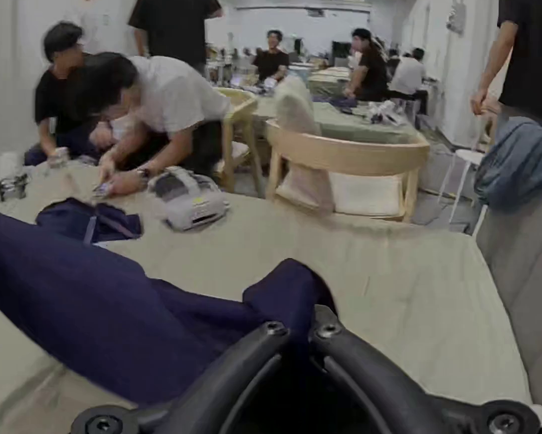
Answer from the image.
the spot at pixel (472, 72) depth value = 2.36 m
the spot at pixel (158, 137) depth value = 1.21 m
the spot at pixel (349, 306) depth value = 0.56 m
the spot at pixel (347, 345) depth value = 0.08 m
